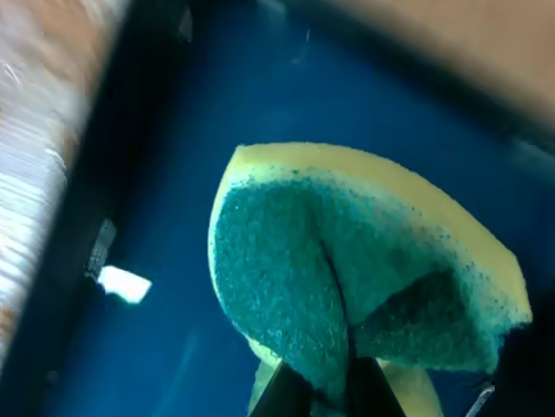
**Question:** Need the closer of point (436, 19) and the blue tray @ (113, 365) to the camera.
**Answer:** point (436, 19)

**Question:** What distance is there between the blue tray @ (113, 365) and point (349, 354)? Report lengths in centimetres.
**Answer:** approximately 14.6 cm

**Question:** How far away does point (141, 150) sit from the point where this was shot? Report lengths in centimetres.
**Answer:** approximately 16.2 cm

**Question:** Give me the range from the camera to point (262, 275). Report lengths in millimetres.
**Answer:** approximately 74 mm

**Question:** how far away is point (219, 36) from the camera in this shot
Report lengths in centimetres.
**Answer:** approximately 14.8 cm

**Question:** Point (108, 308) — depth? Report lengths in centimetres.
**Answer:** approximately 18.1 cm

